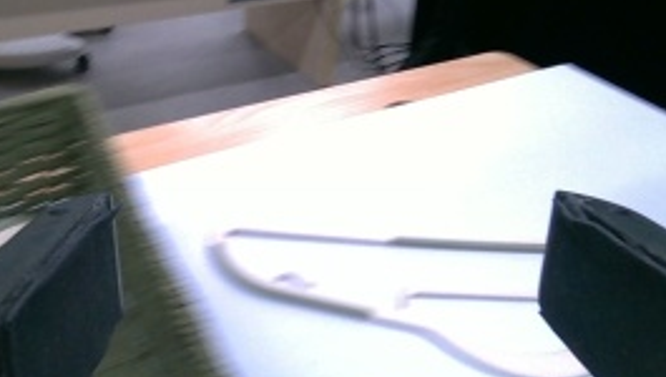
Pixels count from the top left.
Input: Between the point at column 217, row 99 and the point at column 348, row 322, which is further from where the shot was taken?
[A] the point at column 217, row 99
[B] the point at column 348, row 322
Output: A
Input: Depth-wise, the point at column 315, row 114 or the point at column 28, row 16: which comes first?
[A] the point at column 28, row 16
[B] the point at column 315, row 114
Output: B
Input: I'd like the distance from the camera to the point at column 297, row 142.
[A] 27.3 cm
[B] 51.4 cm
Output: B
Input: How far away from the viewer does the point at column 147, row 219 sit?
[A] 15.6 cm
[B] 33.6 cm
[C] 22.9 cm
Output: C
Input: From the camera, how far is the point at column 262, row 257?
[A] 17.7 cm
[B] 38.8 cm
Output: B
Input: Q: distance between the point at column 217, row 99 and the point at column 262, row 257?
[A] 39.5 cm
[B] 281.5 cm
[C] 76.0 cm
[D] 146.3 cm
Output: D
